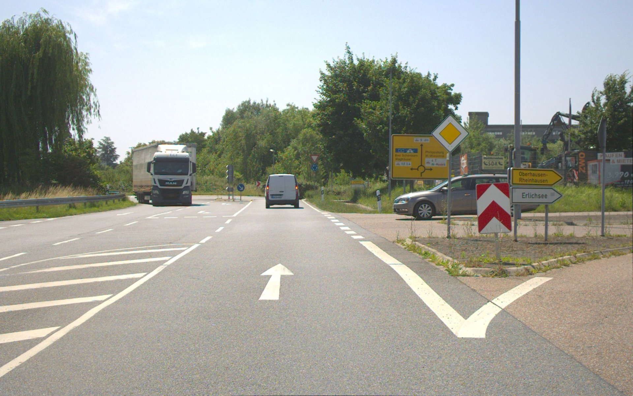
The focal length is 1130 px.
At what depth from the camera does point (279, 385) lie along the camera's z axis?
8408 millimetres

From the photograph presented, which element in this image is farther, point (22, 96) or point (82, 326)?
point (22, 96)

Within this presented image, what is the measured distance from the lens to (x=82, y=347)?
10375 millimetres

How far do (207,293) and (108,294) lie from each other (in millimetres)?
1336

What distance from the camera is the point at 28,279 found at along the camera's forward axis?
1713 cm

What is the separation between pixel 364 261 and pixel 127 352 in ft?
32.1

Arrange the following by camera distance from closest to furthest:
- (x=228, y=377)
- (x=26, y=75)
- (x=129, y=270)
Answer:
(x=228, y=377), (x=129, y=270), (x=26, y=75)

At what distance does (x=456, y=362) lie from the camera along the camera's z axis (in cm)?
938

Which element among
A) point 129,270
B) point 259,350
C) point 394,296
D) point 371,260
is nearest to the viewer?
point 259,350

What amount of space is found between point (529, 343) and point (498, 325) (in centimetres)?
118

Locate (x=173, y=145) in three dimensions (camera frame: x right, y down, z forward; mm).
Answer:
(-9091, -3108, 72840)

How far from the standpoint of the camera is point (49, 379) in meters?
8.69

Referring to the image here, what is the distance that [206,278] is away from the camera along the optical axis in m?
16.9

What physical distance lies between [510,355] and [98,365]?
3527 mm

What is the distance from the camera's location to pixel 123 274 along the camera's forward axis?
57.5ft

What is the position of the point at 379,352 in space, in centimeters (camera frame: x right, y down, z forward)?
(57, 139, 997)

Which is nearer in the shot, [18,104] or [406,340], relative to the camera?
[406,340]

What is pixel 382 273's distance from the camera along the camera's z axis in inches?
676

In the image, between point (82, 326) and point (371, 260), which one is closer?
point (82, 326)

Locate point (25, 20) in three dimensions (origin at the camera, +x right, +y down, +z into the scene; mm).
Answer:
(-19777, -11782, 77215)

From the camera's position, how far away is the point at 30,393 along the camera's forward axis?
8.15 meters

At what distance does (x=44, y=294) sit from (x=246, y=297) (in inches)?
108

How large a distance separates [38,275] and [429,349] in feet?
30.9
